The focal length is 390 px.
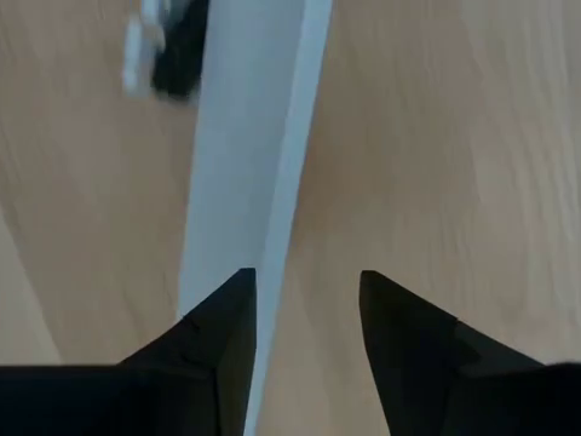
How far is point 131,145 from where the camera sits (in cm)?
17.1

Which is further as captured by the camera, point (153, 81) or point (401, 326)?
point (153, 81)

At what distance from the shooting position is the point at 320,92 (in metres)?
0.169

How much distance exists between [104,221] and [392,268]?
0.444ft

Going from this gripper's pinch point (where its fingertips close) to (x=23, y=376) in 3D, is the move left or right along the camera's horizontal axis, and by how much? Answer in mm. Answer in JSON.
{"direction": "left", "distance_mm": 28}

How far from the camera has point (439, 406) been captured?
0.066m

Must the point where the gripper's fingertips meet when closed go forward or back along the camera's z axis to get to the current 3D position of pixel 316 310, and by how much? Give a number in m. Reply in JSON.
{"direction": "forward", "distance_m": 0.079}

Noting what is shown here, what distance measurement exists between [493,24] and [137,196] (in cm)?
16.8

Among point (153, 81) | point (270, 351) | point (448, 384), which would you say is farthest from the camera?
point (270, 351)

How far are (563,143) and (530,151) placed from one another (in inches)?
0.55

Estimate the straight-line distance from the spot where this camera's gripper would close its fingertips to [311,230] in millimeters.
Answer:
73

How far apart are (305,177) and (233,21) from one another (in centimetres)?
7.1

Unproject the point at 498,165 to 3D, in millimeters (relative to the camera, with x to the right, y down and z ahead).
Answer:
(90, -23, 177)

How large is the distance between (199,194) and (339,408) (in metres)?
0.128

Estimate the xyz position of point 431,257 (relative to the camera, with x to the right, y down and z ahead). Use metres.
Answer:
(0.064, 0.018, 0.185)

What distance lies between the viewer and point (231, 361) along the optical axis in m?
0.071

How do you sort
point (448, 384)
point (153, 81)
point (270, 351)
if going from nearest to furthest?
1. point (448, 384)
2. point (153, 81)
3. point (270, 351)

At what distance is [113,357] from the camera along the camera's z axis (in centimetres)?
19.1

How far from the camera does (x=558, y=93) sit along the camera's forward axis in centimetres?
17.2

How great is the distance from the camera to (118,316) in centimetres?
18.7

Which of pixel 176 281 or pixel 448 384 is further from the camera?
pixel 176 281

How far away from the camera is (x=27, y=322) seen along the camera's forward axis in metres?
0.186

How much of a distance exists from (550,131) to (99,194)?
200 mm

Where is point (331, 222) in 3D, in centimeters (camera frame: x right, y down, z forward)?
(1.8, 0.2, 18.0)

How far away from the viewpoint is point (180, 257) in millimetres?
181

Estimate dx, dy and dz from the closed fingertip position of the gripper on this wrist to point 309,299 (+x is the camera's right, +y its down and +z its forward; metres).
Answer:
(0.005, 0.020, 0.078)
